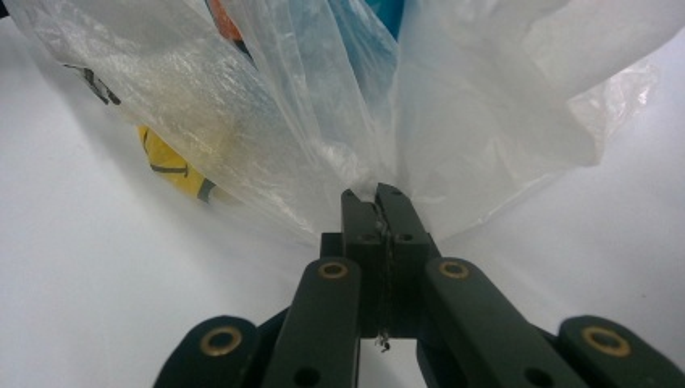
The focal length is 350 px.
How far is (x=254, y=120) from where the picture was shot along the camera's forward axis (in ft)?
0.41

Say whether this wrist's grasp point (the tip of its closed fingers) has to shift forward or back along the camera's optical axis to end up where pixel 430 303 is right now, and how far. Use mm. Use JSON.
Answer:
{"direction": "back", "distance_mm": 46}

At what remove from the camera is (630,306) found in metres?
0.11

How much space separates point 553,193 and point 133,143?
0.640 feet

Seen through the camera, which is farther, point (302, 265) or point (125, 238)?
point (125, 238)

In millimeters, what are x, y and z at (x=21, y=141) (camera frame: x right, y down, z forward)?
(-175, -29, 191)

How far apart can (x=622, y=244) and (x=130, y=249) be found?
189 mm

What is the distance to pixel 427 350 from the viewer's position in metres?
0.07

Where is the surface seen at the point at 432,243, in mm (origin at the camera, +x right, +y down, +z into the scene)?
(21, 12, 82)

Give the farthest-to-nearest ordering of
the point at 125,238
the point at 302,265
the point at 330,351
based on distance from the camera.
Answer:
the point at 125,238 → the point at 302,265 → the point at 330,351

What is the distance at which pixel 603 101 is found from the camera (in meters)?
0.14

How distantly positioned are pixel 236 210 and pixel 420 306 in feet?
0.31

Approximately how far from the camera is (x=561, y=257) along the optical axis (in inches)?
4.86

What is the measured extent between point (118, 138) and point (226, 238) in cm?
9.5

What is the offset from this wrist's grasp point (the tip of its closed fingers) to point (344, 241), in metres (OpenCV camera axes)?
(-0.008, 0.004, -0.032)

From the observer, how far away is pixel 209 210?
5.93 inches

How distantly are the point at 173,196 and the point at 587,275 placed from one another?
166mm

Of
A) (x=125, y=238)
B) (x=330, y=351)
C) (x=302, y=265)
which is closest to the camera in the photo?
(x=330, y=351)

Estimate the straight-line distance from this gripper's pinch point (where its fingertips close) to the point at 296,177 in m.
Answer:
0.03

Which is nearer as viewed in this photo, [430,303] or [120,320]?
[430,303]

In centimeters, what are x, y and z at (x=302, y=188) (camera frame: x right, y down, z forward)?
(-1.3, -0.2, 12.1)

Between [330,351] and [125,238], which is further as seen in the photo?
[125,238]

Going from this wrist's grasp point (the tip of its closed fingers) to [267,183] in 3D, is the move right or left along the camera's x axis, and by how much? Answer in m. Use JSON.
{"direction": "left", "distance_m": 0.036}

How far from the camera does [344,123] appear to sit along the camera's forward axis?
118 millimetres

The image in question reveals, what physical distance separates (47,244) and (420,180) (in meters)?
0.16

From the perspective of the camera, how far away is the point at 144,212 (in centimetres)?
15.5

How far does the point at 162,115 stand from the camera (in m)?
0.13
